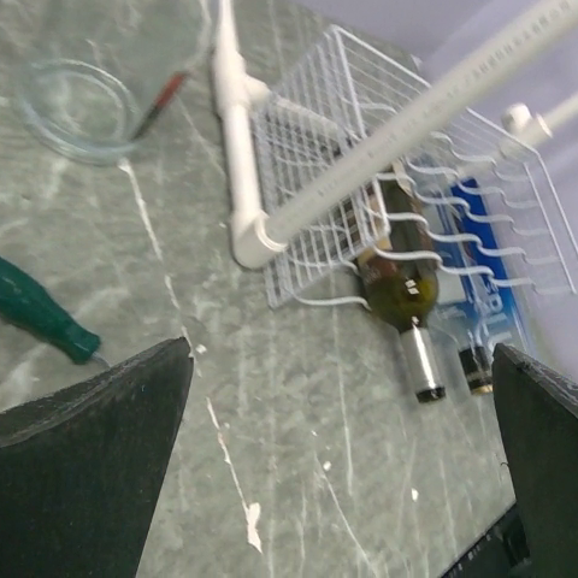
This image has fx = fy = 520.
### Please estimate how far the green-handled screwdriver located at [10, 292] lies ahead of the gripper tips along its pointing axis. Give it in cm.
10.6 cm

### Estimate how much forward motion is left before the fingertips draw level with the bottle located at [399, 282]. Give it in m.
0.247 m

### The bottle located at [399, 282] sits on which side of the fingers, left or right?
right

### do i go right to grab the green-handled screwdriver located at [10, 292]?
no

